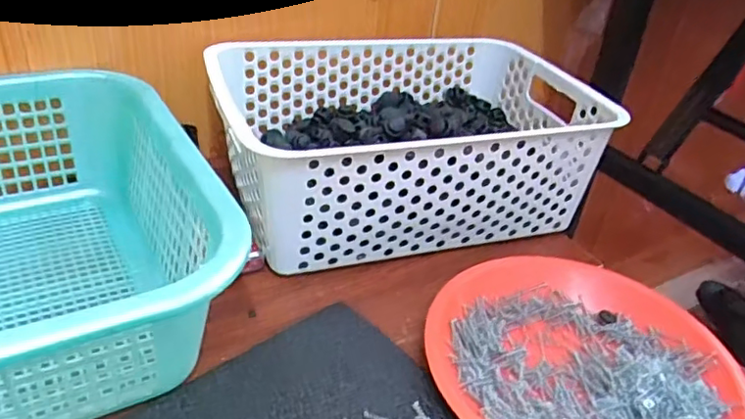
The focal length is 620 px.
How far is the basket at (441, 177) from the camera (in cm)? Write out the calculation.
Opposite edges: (232, 169), (624, 108)
Real span ≈ 34.1 cm
Span in the image = √((624 - 232)² + (169 - 108)²) = 397 px
Distance from the camera = focal length × real span / span in the image = 620 × 34.1 / 397 = 53.3 cm
